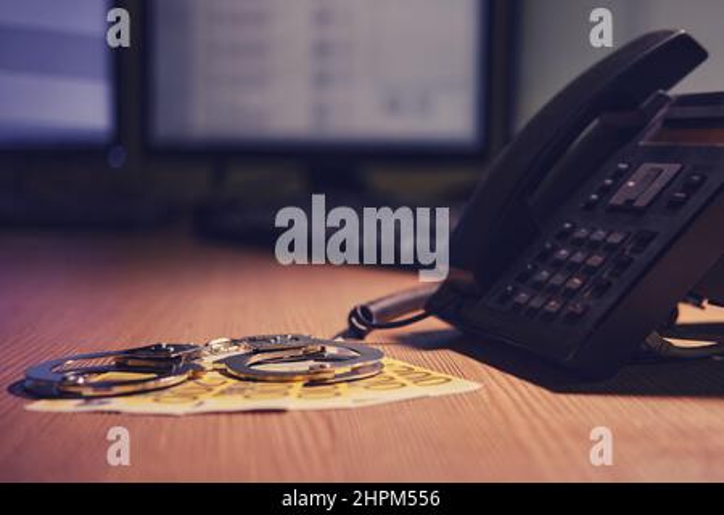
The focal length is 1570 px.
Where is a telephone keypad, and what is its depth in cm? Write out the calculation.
Pixel: (596, 245)
Edges: (522, 316), (679, 164)
Span in the image = √((679 - 522)² + (316 - 164)²) = 219 px
True span ≈ 12.0 cm
Distance from the camera = focal length × true span / span in the image = 1570 × 12.0 / 219 = 86.0 cm
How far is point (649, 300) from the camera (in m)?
0.81
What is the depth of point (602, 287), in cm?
82.1
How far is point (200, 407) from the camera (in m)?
0.74
